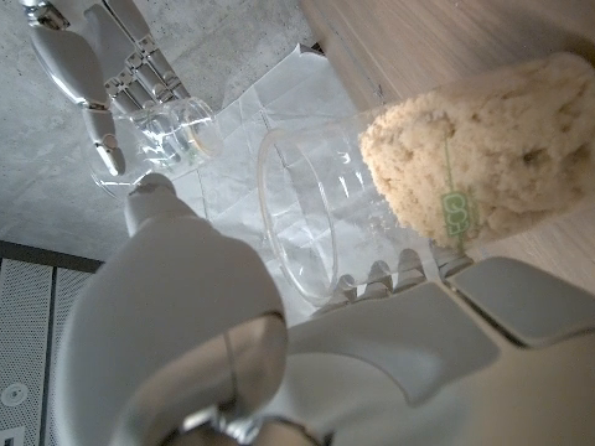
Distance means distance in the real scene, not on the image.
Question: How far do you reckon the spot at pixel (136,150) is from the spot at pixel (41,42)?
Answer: 0.106 metres

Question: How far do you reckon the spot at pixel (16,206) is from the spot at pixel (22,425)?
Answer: 0.767 metres

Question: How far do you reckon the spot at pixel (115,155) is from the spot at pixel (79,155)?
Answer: 1.026 metres

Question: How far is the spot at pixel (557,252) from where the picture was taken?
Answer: 0.175 metres

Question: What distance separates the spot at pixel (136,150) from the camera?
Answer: 0.321 metres

